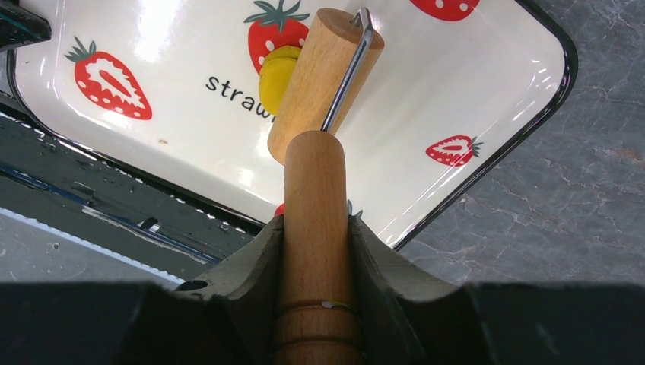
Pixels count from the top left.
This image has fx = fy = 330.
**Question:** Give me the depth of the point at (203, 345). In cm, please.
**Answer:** 4.6 cm

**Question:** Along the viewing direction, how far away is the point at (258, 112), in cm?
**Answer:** 26.4 cm

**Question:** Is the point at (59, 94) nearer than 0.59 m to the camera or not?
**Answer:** Yes

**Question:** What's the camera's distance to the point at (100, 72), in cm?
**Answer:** 24.6 cm

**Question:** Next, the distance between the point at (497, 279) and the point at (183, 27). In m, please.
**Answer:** 0.415 m

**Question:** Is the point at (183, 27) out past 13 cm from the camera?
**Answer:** Yes

